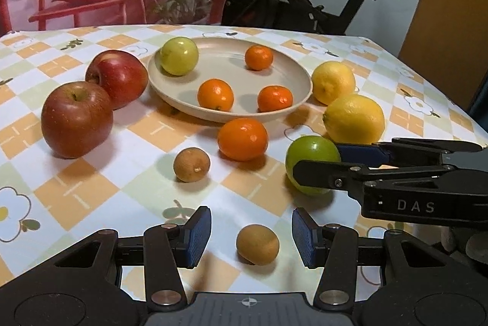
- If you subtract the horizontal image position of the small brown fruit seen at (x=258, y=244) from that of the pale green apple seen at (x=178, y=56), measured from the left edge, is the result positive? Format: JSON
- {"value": "no"}
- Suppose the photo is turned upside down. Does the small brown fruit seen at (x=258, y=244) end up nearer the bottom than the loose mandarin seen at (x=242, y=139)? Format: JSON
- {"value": "no"}
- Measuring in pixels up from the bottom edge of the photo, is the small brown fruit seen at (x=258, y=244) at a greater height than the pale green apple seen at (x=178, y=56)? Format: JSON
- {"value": "no"}
